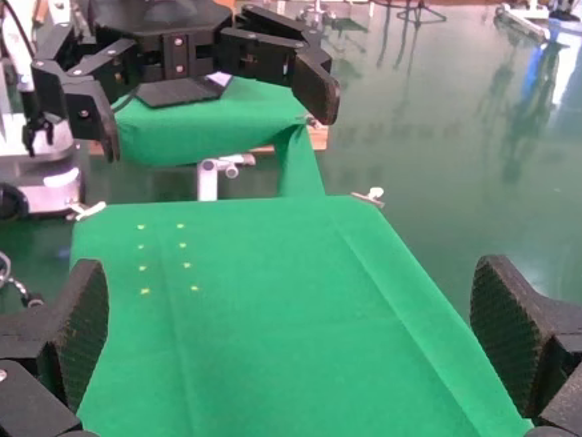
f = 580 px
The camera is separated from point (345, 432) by 625 mm.
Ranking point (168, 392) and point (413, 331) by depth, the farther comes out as point (413, 331).
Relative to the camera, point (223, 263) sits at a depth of 869 mm.
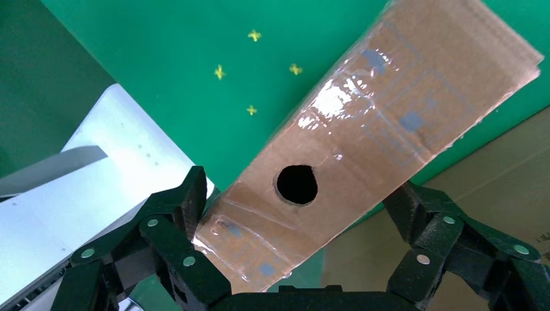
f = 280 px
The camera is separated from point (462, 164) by 295 mm.
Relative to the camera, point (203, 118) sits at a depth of 348 mm.
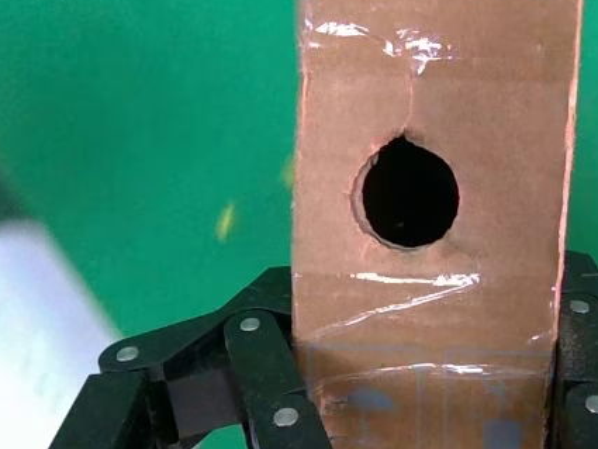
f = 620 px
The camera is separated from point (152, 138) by 447 mm.
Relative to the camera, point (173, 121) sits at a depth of 442 mm.
